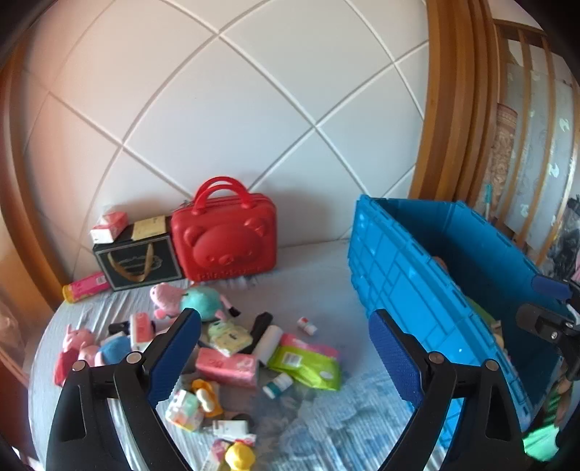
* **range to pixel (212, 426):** 325 millimetres
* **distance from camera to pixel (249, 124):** 576 millimetres
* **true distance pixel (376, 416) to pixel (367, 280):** 317 millimetres
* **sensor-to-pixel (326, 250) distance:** 844 millimetres
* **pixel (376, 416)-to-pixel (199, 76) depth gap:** 96 millimetres
